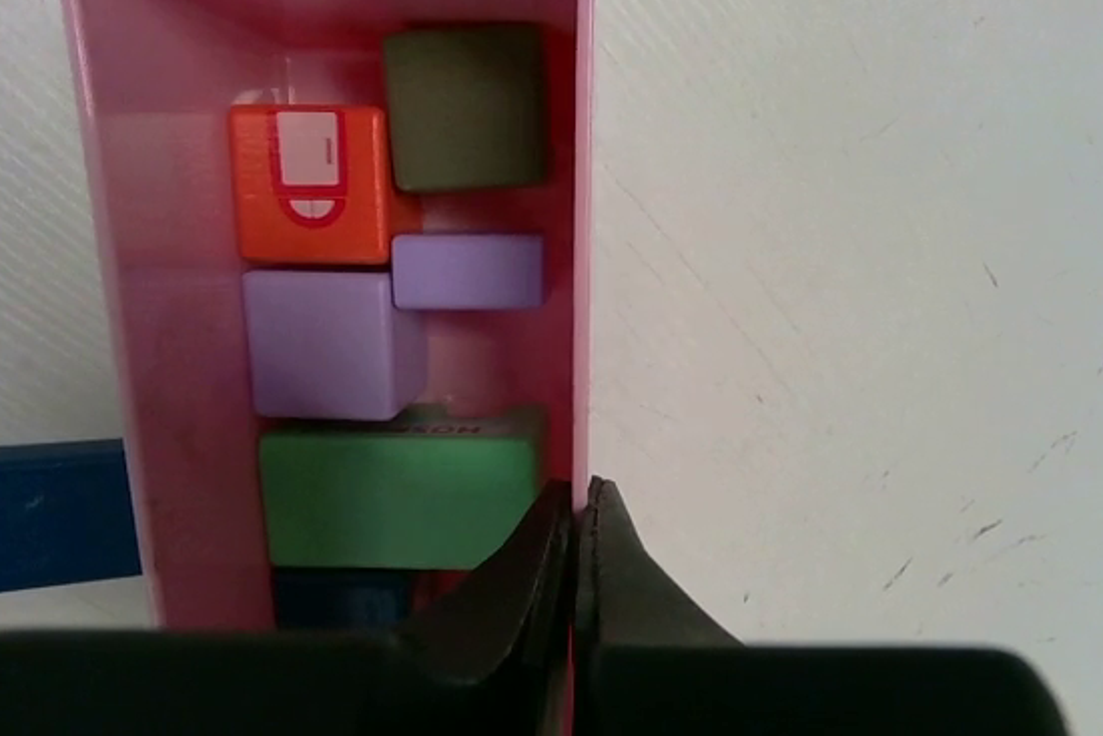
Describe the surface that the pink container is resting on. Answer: The container rests on a scuffed, off-white surface.
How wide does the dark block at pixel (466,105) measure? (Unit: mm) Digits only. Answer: 29
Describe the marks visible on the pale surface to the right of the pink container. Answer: small dark scuffs and faint scratches
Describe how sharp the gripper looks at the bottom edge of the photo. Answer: dark and slightly blurred
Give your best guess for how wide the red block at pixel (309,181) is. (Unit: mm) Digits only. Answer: 29
